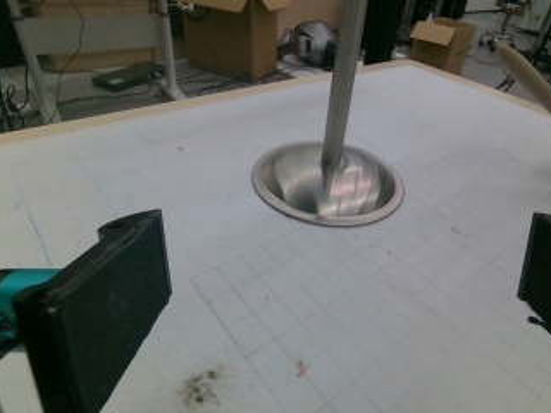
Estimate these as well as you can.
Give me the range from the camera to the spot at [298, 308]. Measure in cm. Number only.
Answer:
25
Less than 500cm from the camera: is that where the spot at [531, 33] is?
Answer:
Yes.
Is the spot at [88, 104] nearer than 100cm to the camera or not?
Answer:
No.
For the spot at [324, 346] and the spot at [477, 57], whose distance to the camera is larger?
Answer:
spot at [477, 57]
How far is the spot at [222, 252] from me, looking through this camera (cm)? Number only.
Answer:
29
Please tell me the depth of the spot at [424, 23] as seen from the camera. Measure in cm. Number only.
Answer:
260
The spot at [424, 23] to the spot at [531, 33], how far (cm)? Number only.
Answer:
154
